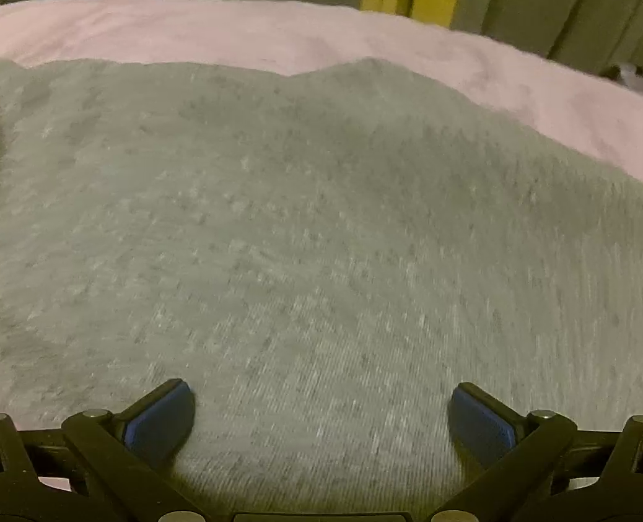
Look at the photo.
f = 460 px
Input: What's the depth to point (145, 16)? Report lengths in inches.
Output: roughly 14.3 in
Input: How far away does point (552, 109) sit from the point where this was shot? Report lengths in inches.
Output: roughly 12.3 in
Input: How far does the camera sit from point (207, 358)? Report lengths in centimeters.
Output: roughly 14.0 cm
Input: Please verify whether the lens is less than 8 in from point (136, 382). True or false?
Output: true
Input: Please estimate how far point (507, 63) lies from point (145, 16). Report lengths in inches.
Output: roughly 12.9 in
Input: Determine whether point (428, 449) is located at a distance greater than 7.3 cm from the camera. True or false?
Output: true
